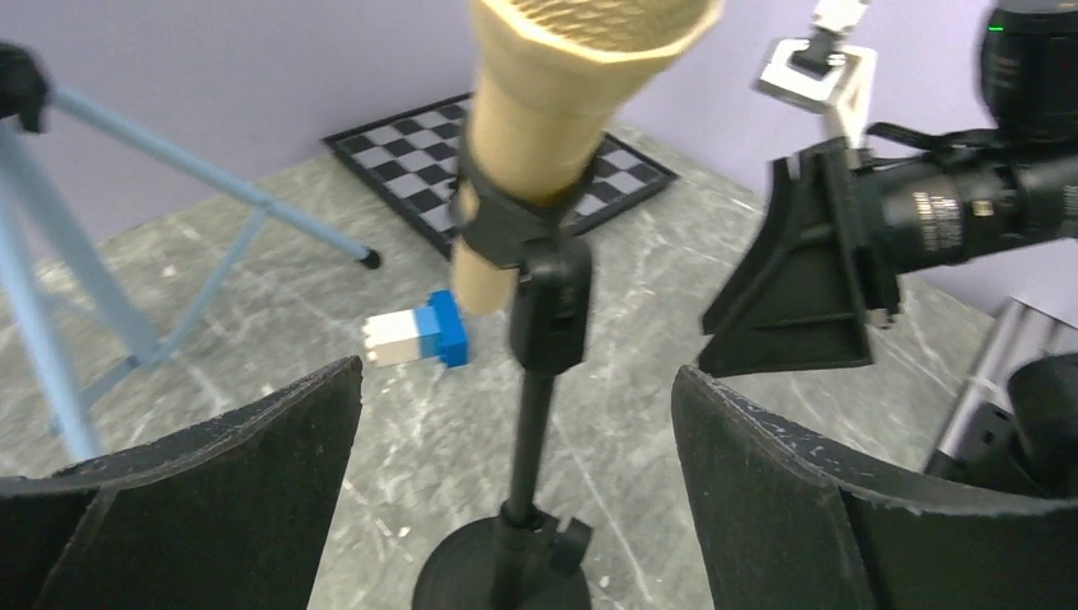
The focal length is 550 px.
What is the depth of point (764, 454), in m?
0.088
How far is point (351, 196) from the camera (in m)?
0.633
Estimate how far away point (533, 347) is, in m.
0.150
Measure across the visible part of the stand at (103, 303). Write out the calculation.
Real span ~ 17.0 cm
Endpoints: (48, 400), (189, 154)
Span in pixels = sqrt((189 - 48)**2 + (400 - 154)**2) = 284 px
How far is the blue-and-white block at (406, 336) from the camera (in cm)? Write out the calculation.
Real span ~ 8.3 cm
Endpoints: (365, 345), (463, 325)
Span in pixels = sqrt((463 - 365)**2 + (345 - 325)**2) = 100 px
Distance = focal length * real span / span in pixels = 550 * 8.3 / 100 = 45.6 cm
